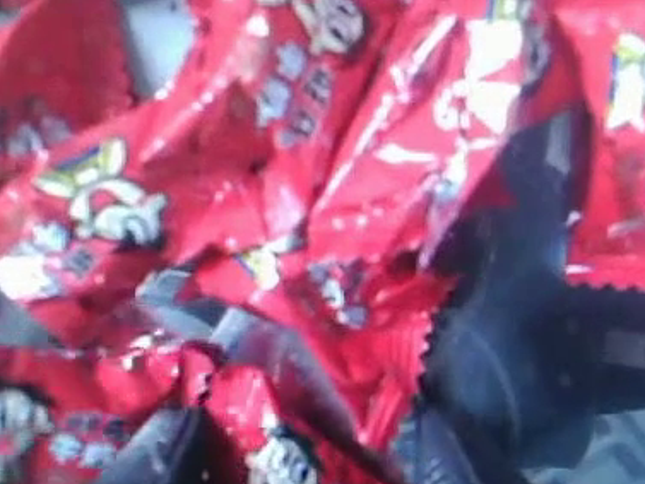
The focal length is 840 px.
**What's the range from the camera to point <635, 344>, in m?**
The depth is 0.115 meters.

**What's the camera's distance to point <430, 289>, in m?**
0.107 meters, roughly.

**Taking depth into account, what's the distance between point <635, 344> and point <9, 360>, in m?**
About 0.084 meters apart.

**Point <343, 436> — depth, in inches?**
Approximately 4.5 inches.

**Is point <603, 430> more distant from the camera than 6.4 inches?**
no

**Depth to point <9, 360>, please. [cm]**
The camera is 11.4 centimeters from point <9, 360>.

